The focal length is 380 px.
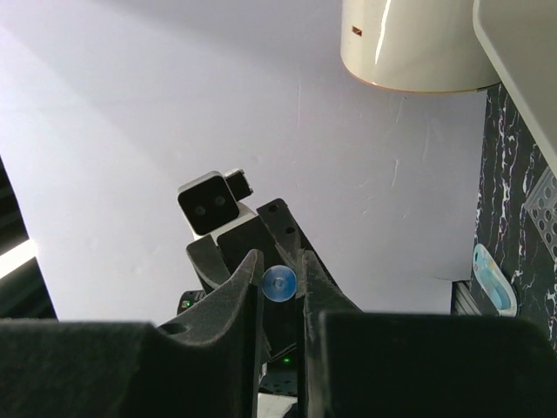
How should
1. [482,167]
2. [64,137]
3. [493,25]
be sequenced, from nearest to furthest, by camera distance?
1. [493,25]
2. [482,167]
3. [64,137]

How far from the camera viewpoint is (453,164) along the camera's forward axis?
71.9 cm

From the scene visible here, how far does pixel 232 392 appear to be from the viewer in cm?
6.5

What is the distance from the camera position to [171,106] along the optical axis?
726mm

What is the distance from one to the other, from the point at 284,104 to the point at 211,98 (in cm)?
13.7

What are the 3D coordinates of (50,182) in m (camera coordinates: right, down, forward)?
(-0.471, -0.055, 0.805)

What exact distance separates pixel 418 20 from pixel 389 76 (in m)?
0.07

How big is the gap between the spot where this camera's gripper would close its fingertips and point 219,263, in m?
0.13

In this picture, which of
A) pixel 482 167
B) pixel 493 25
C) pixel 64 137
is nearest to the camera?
pixel 493 25

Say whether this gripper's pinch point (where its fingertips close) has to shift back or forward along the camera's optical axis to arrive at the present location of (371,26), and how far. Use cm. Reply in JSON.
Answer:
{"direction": "forward", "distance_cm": 29.0}

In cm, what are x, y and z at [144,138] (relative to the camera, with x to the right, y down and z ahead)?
(-26.1, -13.7, 75.3)

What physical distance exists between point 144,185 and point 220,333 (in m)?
0.77

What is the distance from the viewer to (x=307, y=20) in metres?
0.65

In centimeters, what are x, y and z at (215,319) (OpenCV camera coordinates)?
(-1.3, 2.3, 7.9)

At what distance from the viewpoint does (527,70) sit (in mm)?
287

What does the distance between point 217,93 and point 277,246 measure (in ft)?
1.69

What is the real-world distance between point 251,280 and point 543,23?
36.6cm

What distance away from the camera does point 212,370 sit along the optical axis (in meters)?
0.05

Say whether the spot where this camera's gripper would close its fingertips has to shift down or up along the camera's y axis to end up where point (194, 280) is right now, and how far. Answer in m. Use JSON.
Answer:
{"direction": "down", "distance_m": 0.144}

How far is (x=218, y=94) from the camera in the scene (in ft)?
2.33

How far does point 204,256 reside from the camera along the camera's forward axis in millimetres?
275

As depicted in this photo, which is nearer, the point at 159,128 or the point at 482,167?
the point at 482,167

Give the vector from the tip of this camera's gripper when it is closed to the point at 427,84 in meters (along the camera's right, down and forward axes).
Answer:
(0.180, -0.171, 0.298)

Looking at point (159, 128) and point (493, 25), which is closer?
point (493, 25)

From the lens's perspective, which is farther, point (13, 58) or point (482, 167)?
point (13, 58)

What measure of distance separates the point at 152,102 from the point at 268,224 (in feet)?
1.79

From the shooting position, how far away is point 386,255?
0.80m
